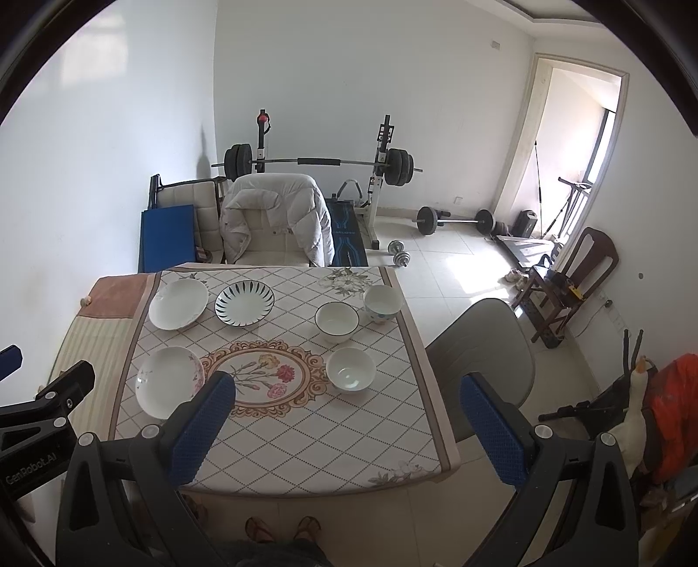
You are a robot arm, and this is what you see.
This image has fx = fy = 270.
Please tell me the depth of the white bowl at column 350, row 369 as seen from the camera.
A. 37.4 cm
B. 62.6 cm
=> B.
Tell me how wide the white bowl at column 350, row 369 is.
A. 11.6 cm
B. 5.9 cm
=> A.
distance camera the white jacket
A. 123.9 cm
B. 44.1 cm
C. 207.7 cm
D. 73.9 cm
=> A.
